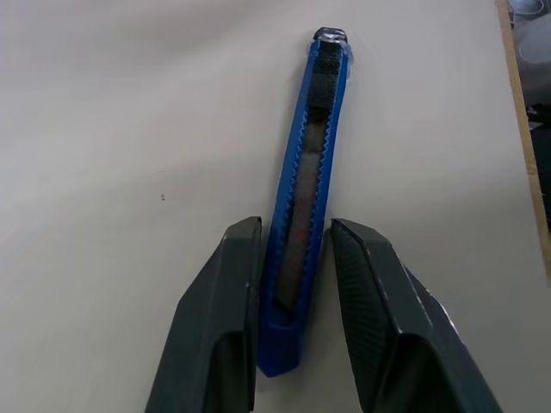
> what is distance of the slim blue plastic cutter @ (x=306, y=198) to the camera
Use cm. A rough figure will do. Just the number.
9
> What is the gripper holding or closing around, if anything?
The gripper's fingers are on either side of a blue cutter, though it isn't clear whether they grip it firmly.
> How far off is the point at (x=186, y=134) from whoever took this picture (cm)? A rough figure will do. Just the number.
11
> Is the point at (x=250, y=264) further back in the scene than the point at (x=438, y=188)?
no
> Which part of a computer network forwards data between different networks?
A router
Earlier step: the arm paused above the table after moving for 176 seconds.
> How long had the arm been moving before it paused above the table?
It had been moving for 176 seconds.
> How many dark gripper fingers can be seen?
Two fingers
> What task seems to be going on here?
The gripper seems to be picking up or putting down a blue cutter on a pale surface.
